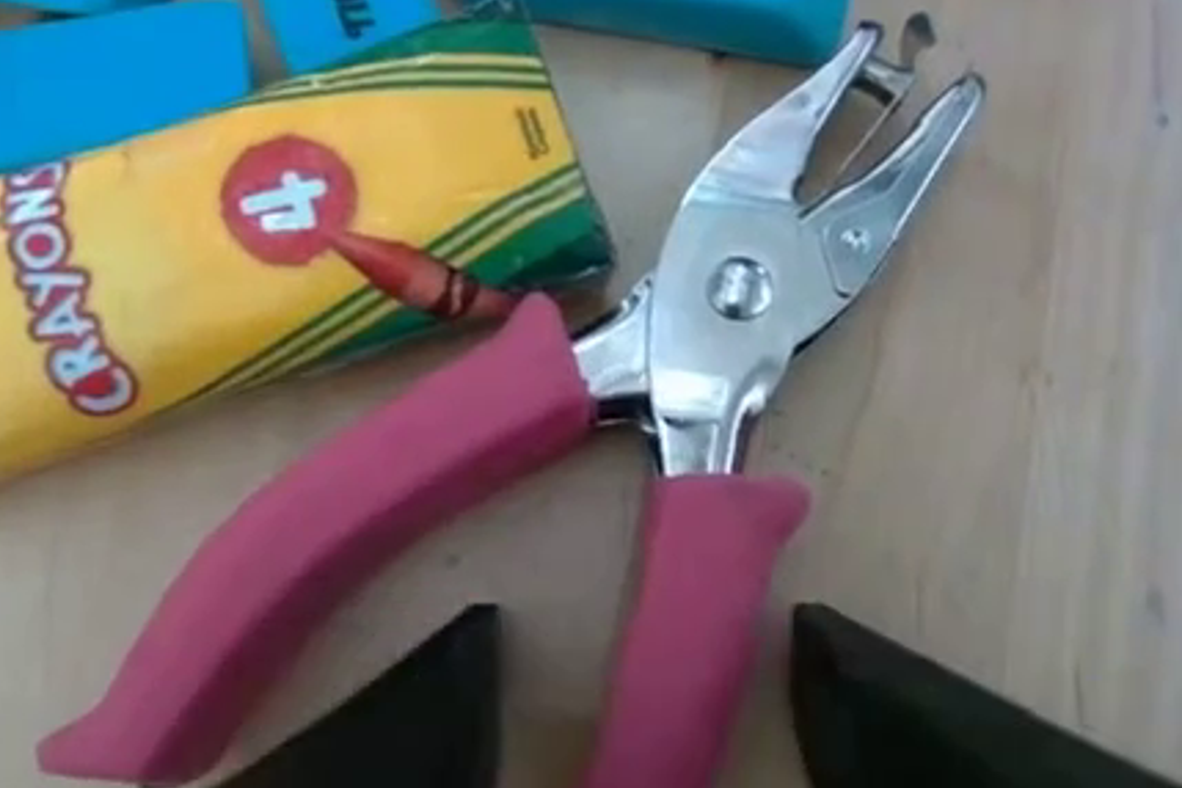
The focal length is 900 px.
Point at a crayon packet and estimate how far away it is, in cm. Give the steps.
Pixel: (185, 265)
Endpoints: (155, 133), (238, 387)
Apparent span = sqrt((238 - 155)**2 + (387 - 133)**2) = 267 px
True span ~ 2.8 cm
Depth = focal length * true span / apparent span = 900 * 2.8 / 267 = 9.4 cm
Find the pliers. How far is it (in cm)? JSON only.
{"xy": [767, 265], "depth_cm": 9.4}
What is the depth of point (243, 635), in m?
0.087
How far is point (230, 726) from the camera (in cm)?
9.1
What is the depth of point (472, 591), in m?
0.104
